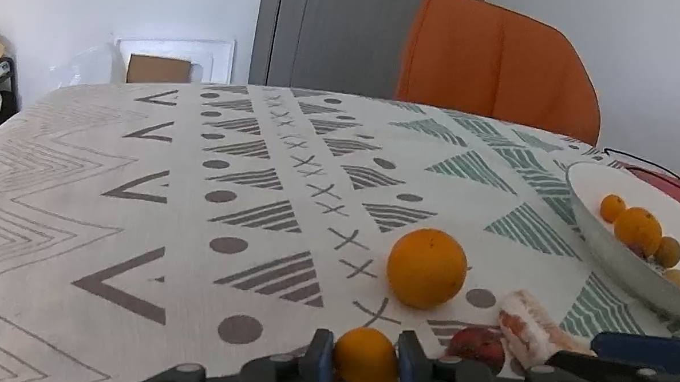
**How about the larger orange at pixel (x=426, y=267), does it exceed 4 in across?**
no

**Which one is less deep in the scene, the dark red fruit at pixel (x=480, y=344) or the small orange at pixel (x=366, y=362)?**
small orange

